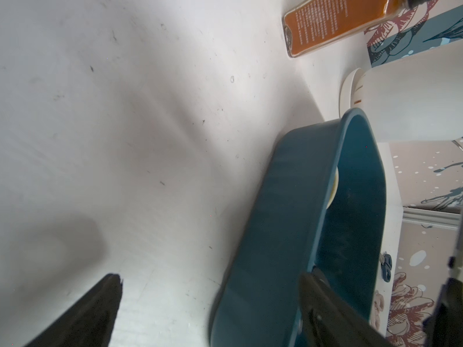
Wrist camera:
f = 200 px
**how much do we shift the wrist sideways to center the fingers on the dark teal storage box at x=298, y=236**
right 6 cm

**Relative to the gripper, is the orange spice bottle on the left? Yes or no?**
no

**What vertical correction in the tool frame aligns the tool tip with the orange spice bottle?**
up 12 cm

